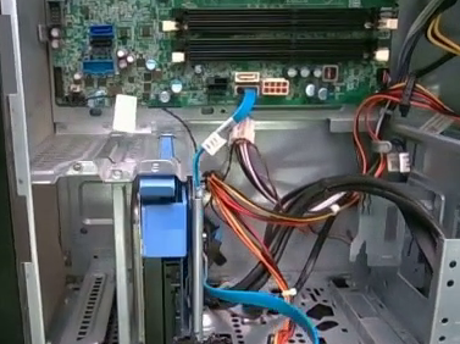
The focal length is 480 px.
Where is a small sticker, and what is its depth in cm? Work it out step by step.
Position in the image: (126, 104)
Endpoints: (124, 132), (126, 95)
Apparent size = sqrt((126 - 124)**2 + (132 - 95)**2) = 37 px
True size ~ 2.4 cm
Depth = focal length * true size / apparent size = 480 * 2.4 / 37 = 31.1 cm
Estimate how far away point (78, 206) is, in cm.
38.7
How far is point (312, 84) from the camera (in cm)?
34.9
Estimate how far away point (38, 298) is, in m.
0.226
